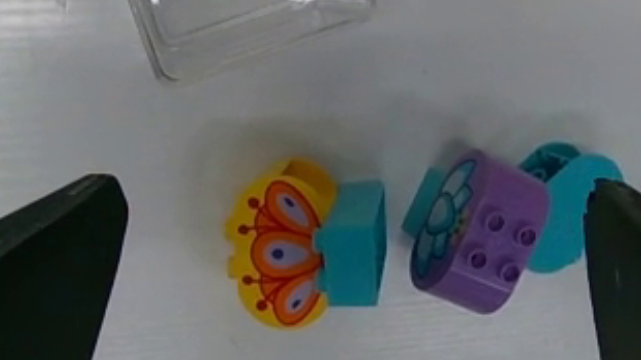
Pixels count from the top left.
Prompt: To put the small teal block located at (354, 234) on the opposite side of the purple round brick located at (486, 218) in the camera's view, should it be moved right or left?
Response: right

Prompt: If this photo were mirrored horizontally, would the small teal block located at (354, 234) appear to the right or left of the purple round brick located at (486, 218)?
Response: right

